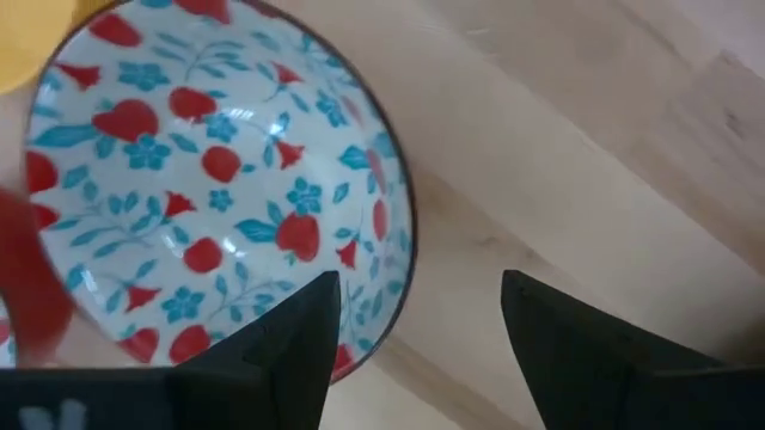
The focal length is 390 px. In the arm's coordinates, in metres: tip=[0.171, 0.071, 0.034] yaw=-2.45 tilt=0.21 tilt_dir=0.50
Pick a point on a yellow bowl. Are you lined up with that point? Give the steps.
Yellow bowl: pixel (38, 22)
Where the gripper would land: (437, 223)
Error right in the image ≈ -0.164 m
Error up in the image ≈ 0.078 m
Image right, in the arm's axes = (cos(yaw), sin(yaw)) = (cos(-2.45), sin(-2.45)) = (-0.770, -0.638)
Image up, in the arm's axes = (-sin(yaw), cos(yaw)) = (0.638, -0.770)
Move = error right × image right + error up × image up = -0.164 × (-0.770, -0.638) + 0.078 × (0.638, -0.770) = (0.176, 0.045) m
Goal = tip + move = (0.171, 0.071) + (0.176, 0.045) = (0.347, 0.116) m
Distance to move = √(0.176² + 0.045²) = 0.182 m
Lined up (within 0.02 m)? 0.182 ≥ 0.02, so no
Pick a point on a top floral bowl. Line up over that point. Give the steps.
Top floral bowl: pixel (219, 184)
Where the gripper would land: (437, 223)
Error right in the image ≈ -0.085 m
Error up in the image ≈ 0.017 m
Image right, in the arm's axes = (cos(yaw), sin(yaw)) = (cos(-2.45), sin(-2.45)) = (-0.770, -0.638)
Image up, in the arm's axes = (-sin(yaw), cos(yaw)) = (0.638, -0.770)
Move = error right × image right + error up × image up = -0.085 × (-0.770, -0.638) + 0.017 × (0.638, -0.770) = (0.076, 0.041) m
Goal = tip + move = (0.171, 0.071) + (0.076, 0.041) = (0.247, 0.112) m
Distance to move = √(0.076² + 0.041²) = 0.086 m
Lined up to begin with (within 0.02 m)? 0.086 ≥ 0.02, so no
